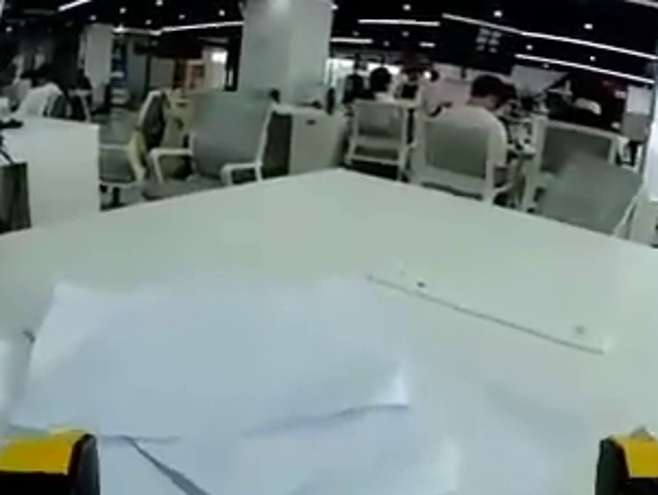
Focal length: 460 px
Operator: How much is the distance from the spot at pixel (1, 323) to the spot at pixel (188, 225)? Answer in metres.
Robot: 0.360 m or so.
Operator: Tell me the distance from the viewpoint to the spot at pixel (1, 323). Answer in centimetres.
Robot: 35.3 cm from the camera.
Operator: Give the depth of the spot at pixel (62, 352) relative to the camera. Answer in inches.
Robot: 12.9 in from the camera.
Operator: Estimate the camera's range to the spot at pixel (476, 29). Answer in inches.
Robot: About 106.1 in from the camera.
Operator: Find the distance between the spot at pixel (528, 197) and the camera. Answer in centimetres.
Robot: About 233.1 cm.
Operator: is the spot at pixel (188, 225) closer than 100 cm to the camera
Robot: Yes.
